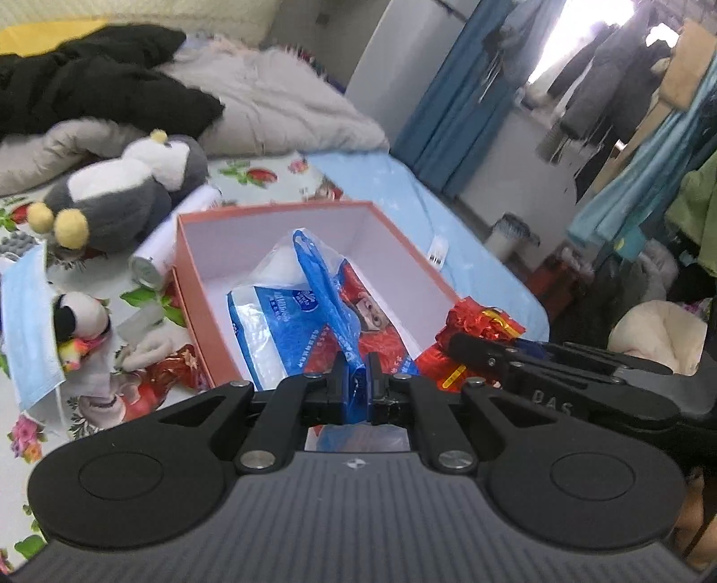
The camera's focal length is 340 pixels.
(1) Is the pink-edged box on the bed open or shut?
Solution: Open
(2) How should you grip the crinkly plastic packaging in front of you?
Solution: Gently, pinching it without tearing it.
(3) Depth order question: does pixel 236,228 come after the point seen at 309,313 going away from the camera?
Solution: Yes
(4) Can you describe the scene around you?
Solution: You are over a bed with a flowered sheet, where an open pink-edged box sits among soft toys, a face mask and other small items. Your gripper is at a blue and white plastic package over the box. Rumpled bedding lies at the far end, and clothes hang near a window on the right.
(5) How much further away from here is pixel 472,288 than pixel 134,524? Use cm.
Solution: Approx. 67.2 centimeters
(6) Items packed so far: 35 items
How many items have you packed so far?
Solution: I have packed 35 items so far.
